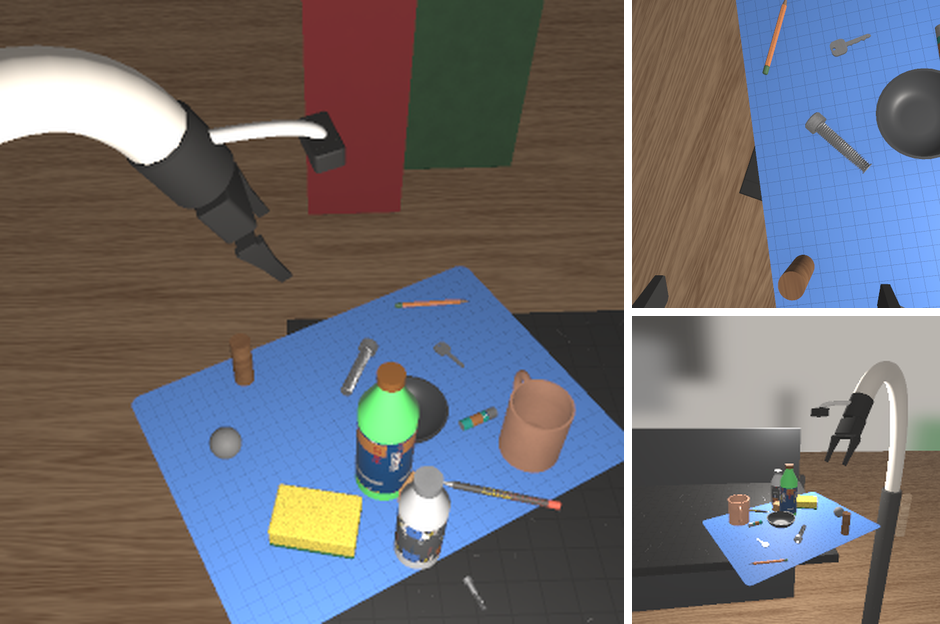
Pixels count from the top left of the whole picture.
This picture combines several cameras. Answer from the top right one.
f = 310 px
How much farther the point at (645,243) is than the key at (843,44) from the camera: 962 millimetres.
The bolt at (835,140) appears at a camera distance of 364 millimetres.
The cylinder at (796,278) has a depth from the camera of 300 millimetres.
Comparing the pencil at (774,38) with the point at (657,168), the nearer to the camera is the pencil at (774,38).
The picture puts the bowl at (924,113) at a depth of 360 millimetres.
